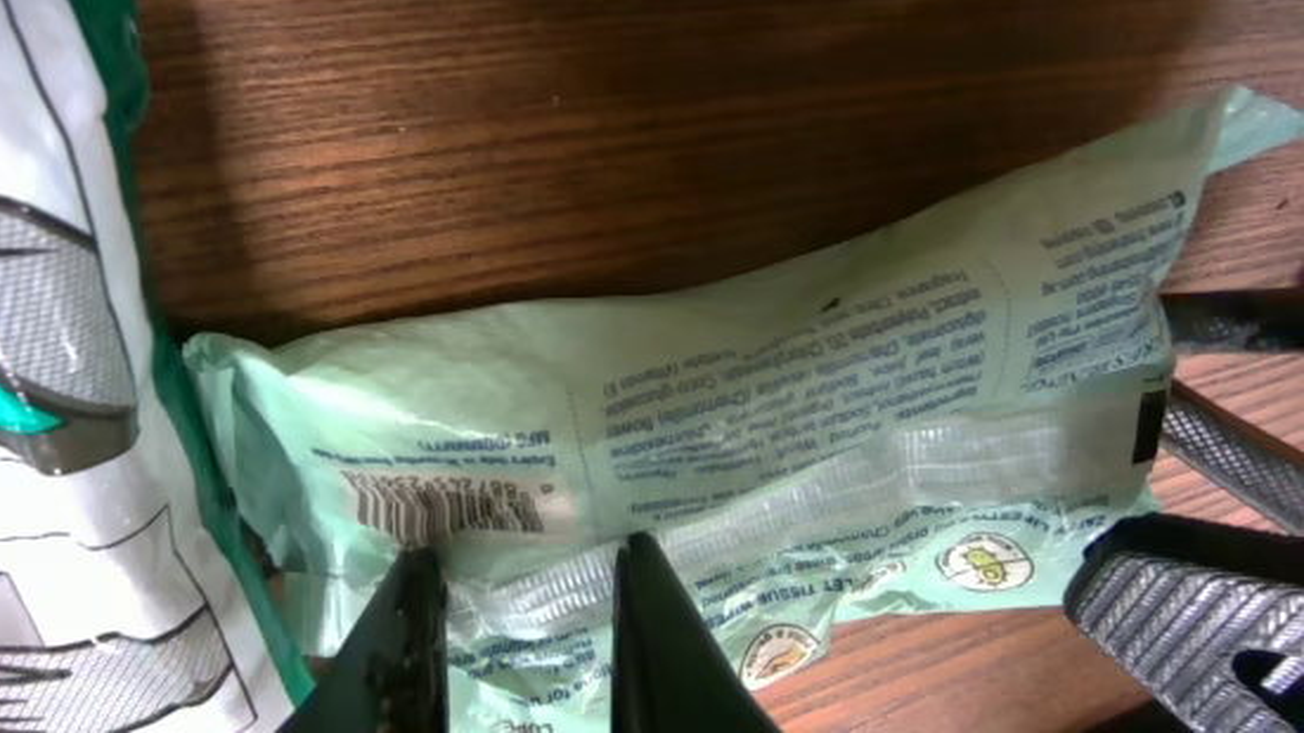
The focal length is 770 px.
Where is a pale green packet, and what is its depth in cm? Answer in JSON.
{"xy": [848, 414], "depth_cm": 9.4}
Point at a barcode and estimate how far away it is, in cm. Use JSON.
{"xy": [412, 507], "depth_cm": 9.0}
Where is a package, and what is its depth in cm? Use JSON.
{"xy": [17, 601], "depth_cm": 7.2}
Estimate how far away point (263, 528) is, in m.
0.089
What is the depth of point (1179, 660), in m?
0.091
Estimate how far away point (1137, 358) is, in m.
0.097
